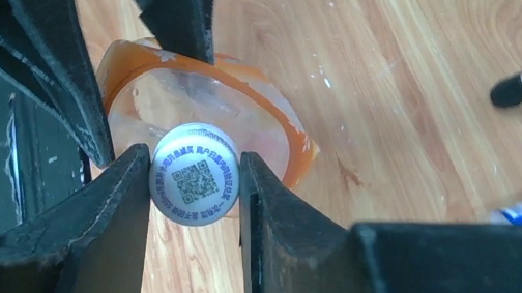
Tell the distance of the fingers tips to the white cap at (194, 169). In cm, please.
1.3
